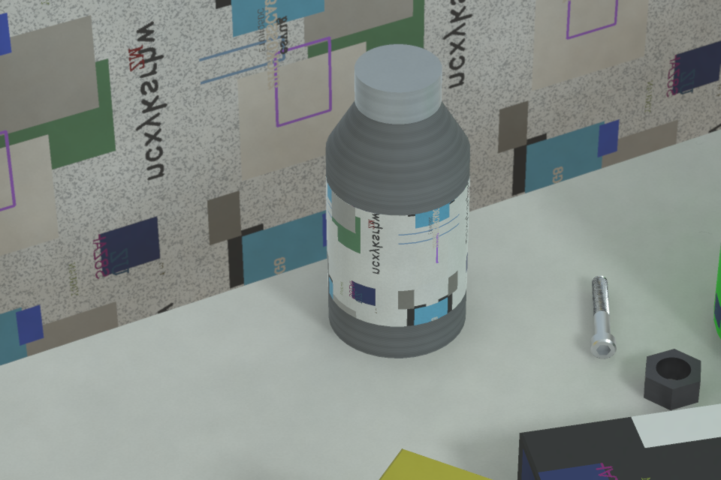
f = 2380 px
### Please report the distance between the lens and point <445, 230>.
around 0.833 meters

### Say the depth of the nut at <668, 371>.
around 0.849 meters

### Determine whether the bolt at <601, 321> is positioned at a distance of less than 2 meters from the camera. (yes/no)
yes

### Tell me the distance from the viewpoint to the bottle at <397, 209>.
around 0.820 meters

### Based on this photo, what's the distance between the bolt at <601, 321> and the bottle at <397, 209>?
around 0.096 meters

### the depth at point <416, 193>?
around 0.817 meters

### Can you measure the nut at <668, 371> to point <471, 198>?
around 0.521 meters

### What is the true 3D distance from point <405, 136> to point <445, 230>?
around 0.041 meters

